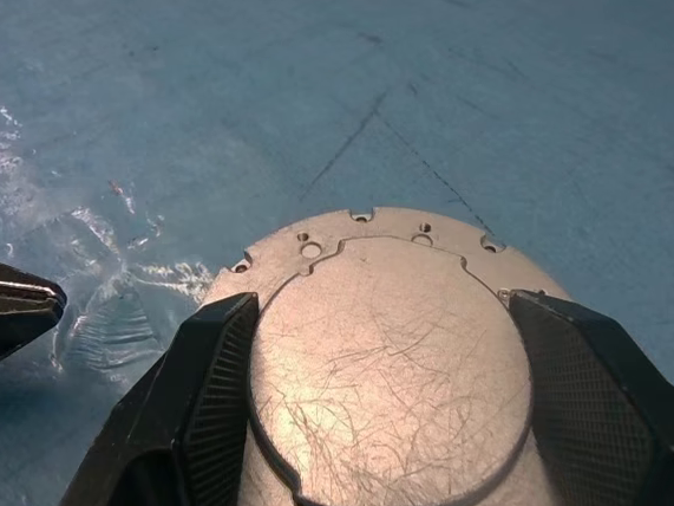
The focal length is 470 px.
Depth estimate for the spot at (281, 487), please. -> About 3.1 inches.
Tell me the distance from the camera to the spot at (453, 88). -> About 8.8 inches.
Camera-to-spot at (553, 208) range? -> About 7.2 inches.
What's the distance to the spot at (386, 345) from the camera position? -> About 3.7 inches.
